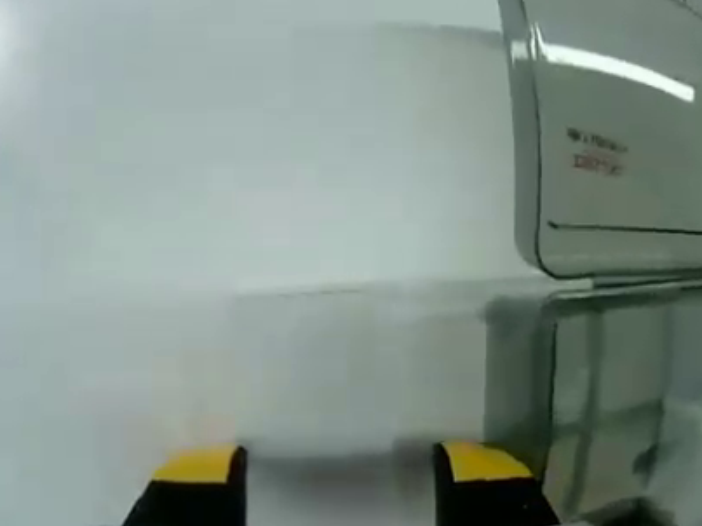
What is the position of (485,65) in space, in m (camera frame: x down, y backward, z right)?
(-0.083, -0.132, 0.056)

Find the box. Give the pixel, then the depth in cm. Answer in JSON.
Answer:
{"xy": [641, 391], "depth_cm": 12.3}

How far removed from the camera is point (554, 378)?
0.403 ft

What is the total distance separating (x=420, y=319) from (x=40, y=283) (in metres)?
0.161

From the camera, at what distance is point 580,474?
120mm

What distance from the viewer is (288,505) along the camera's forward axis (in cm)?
11.8

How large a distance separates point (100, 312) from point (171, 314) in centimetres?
3.4

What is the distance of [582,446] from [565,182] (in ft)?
0.369

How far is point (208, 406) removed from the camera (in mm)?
120

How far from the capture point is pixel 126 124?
127 millimetres

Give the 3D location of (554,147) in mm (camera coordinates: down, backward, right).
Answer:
(-32, -86, 55)

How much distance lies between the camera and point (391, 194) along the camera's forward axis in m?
0.127

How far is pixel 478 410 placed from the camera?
122mm

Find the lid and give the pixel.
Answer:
(633, 94)

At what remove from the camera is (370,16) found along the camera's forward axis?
0.133 meters

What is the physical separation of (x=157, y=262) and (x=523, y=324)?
136 millimetres
